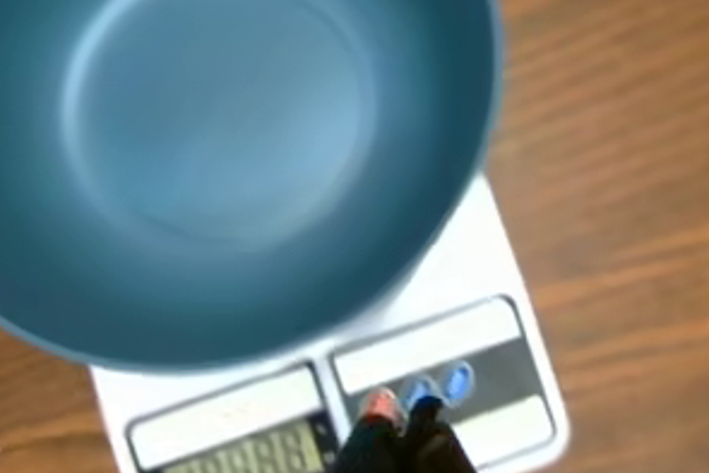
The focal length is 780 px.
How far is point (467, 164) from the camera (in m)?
0.20
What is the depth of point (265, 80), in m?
0.27
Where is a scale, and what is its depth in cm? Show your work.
Location: (489, 279)
Edge pixels: (118, 465), (534, 315)
Apparent size = √((534 − 118)² + (465 − 315)²) = 442 px
Actual size ≈ 15.2 cm
Distance from the camera = focal length × actual size / apparent size = 780 × 15.2 / 442 = 26.8 cm
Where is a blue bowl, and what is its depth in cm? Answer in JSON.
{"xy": [183, 58], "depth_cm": 26.7}
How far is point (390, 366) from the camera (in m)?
0.27
